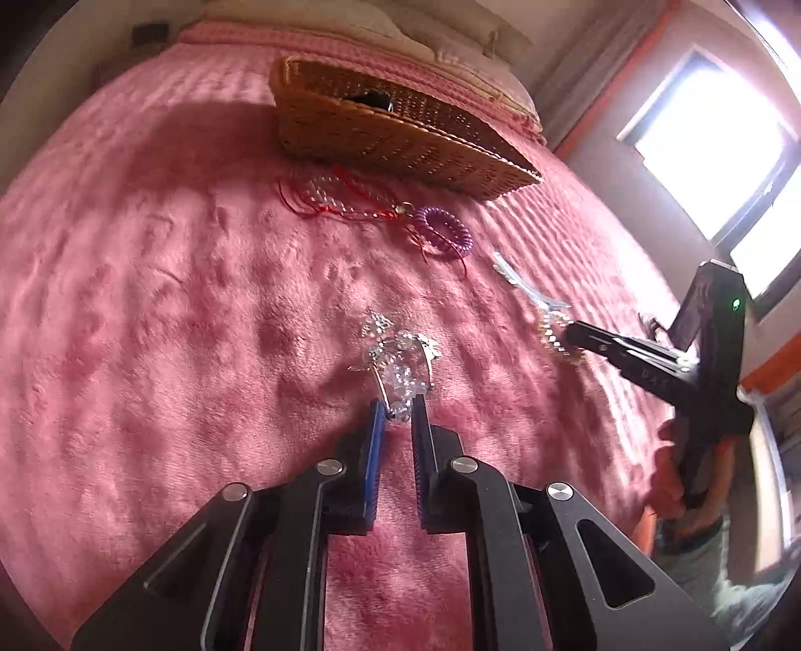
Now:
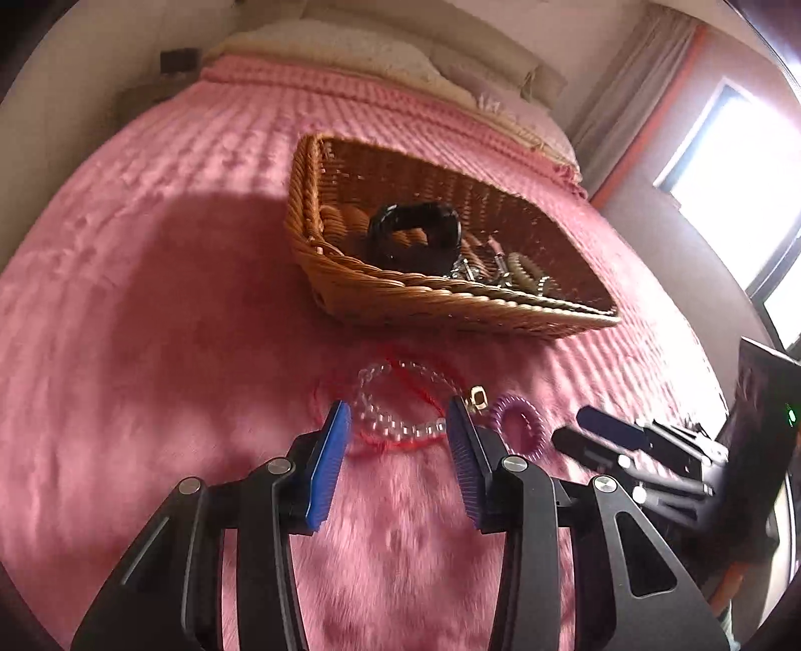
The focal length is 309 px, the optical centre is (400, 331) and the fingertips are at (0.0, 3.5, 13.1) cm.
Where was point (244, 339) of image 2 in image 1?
[230, 159]
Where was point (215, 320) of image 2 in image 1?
[209, 153]
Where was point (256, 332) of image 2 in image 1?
[239, 158]
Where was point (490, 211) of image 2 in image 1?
[427, 114]
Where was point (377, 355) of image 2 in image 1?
[330, 173]
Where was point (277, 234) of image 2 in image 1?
[256, 118]
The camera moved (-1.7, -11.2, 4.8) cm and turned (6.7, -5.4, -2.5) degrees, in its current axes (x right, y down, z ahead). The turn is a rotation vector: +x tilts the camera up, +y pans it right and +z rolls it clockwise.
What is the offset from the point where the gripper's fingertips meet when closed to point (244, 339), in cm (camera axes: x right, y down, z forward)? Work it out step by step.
Match in image 1: (230, 159)
Lens distortion: too large to triangulate
Depth ≈ 15.0 cm
Right of the camera ≈ -8.4 cm
Down from the camera ≈ 0.4 cm
Offset = (right, down, depth) - fingertips = (-8.4, 0.4, 15.0) - (0.0, 3.5, 13.1) = (-8.4, -3.1, 1.9) cm
Between the fingers? no
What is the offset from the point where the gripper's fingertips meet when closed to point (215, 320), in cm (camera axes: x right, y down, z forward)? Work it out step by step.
Match in image 1: (209, 153)
Lens distortion: too large to triangulate
Depth ≈ 14.8 cm
Right of the camera ≈ -10.2 cm
Down from the camera ≈ -0.6 cm
Offset = (right, down, depth) - fingertips = (-10.2, -0.6, 14.8) - (0.0, 3.5, 13.1) = (-10.2, -4.1, 1.7) cm
Between the fingers? no
